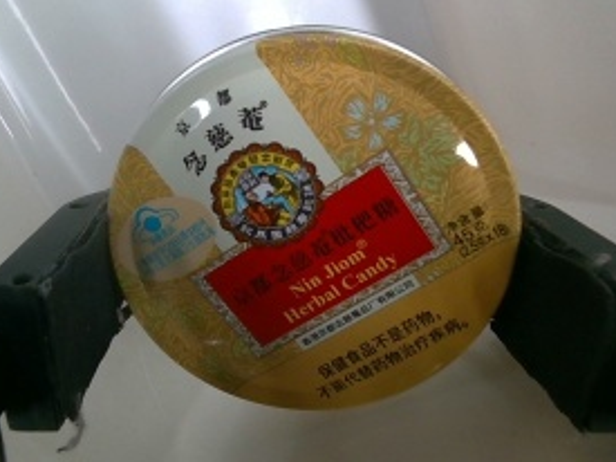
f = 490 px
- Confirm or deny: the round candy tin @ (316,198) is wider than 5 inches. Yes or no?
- no
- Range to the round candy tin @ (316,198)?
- The camera is 2.7 inches from the round candy tin @ (316,198).
